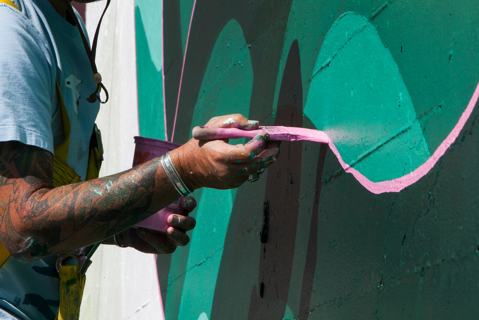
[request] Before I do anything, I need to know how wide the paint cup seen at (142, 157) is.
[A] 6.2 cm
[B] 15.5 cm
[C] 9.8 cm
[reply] [C]
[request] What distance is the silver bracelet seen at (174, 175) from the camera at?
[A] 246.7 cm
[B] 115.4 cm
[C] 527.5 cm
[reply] [B]
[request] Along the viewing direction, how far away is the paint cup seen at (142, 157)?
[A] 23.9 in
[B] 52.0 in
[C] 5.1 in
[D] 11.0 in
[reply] [B]
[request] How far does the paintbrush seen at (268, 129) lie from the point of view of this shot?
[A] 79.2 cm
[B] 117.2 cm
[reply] [B]
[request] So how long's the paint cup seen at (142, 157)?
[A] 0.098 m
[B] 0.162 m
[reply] [B]
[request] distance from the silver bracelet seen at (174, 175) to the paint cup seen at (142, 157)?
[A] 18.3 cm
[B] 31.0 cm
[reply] [A]
